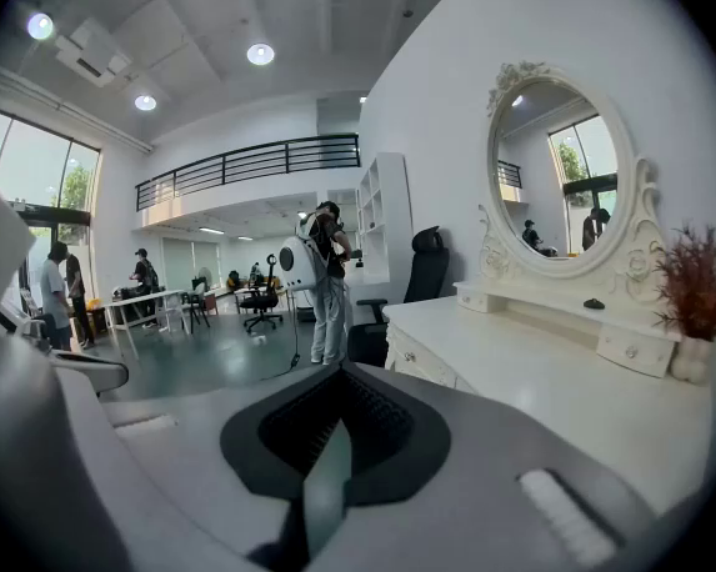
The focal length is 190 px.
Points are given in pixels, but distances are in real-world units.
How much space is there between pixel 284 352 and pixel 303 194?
10.091 ft

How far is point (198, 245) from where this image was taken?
4381 mm

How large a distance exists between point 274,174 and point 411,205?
3313 millimetres

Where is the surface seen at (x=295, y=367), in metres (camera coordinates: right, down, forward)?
(-0.586, 0.788, 1.680)

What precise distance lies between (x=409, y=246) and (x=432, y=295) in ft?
2.217

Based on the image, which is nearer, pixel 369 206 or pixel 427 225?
pixel 427 225

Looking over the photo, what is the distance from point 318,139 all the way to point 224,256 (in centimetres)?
414.1

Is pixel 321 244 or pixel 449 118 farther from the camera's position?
pixel 321 244

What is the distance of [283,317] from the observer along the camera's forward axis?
10.700 ft

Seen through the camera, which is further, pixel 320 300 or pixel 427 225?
pixel 320 300

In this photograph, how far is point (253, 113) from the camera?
3.048m

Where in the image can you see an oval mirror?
(561,171)

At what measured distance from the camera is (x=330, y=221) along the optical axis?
1.366m

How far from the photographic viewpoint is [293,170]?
3.398 metres

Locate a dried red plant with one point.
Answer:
(697, 289)

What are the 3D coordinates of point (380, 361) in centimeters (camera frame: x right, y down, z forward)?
(12.7, 42.1, 102.0)

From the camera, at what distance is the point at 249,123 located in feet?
10.133

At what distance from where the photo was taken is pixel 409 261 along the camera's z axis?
1599mm

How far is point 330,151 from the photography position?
136.00 inches
